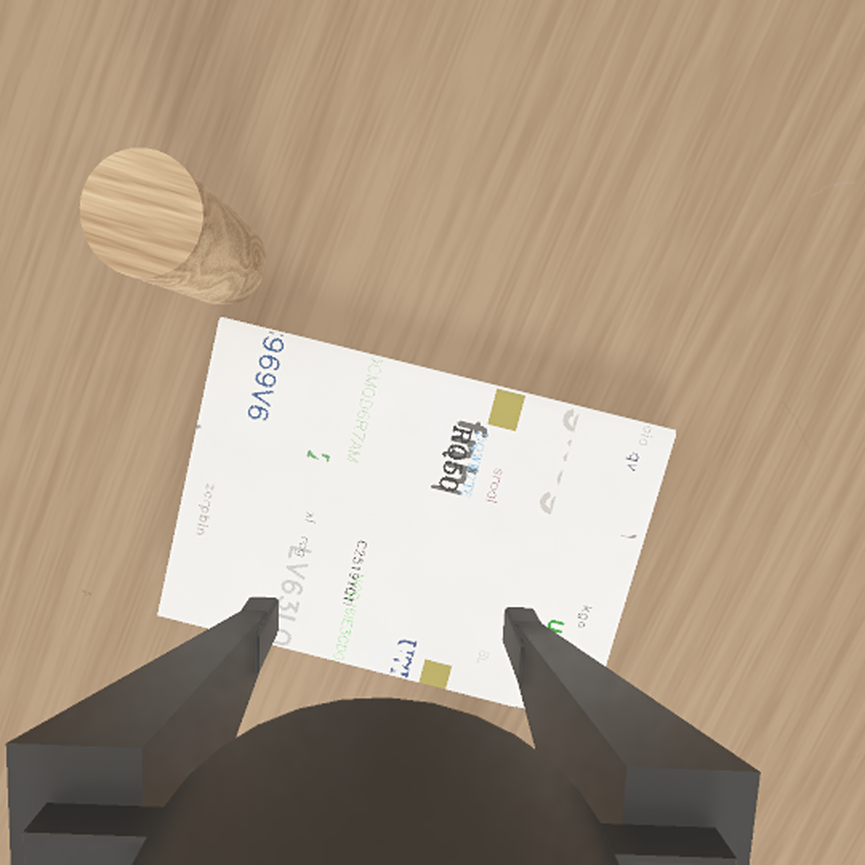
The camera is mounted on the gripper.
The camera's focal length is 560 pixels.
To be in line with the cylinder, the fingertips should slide 0.061 meters left.
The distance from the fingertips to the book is 0.054 meters.
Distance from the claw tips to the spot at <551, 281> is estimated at 0.135 meters.
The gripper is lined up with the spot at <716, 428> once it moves 0.123 meters right and 0.050 meters up.
